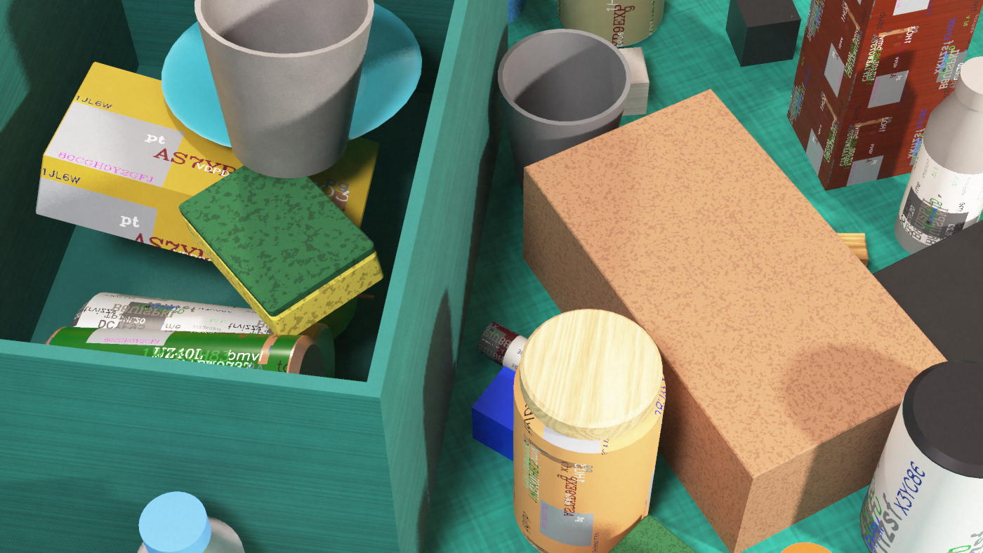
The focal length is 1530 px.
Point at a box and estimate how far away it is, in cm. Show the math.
Position in the image: (729, 311)
Edges: (610, 131), (861, 488)
Apparent size = √((861 - 610)² + (488 - 131)²) = 436 px
True size ≈ 24.6 cm
Depth = focal length · true size / apparent size = 1530 · 24.6 / 436 = 86.3 cm
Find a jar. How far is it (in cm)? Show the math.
Position in the image: (585, 431)
Edges: (513, 430), (660, 430)
Apparent size = 660 - 513 = 147 px
True size ≈ 7.1 cm
Depth = focal length · true size / apparent size = 1530 · 7.1 / 147 = 73.9 cm
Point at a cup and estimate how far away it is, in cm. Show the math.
Position in the image: (560, 92)
Edges: (507, 126), (618, 50)
Apparent size = √((618 - 507)² + (126 - 50)²) = 135 px
True size ≈ 8.3 cm
Depth = focal length · true size / apparent size = 1530 · 8.3 / 135 = 94.1 cm
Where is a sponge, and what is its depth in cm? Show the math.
Position in the image: (282, 246)
Edges: (232, 283), (330, 199)
Apparent size = √((330 - 232)² + (283 - 199)²) = 129 px
True size ≈ 6.6 cm
Depth = focal length · true size / apparent size = 1530 · 6.6 / 129 = 78.3 cm
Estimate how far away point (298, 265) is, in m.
0.758
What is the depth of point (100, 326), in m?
0.802
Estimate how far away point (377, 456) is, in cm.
66.3
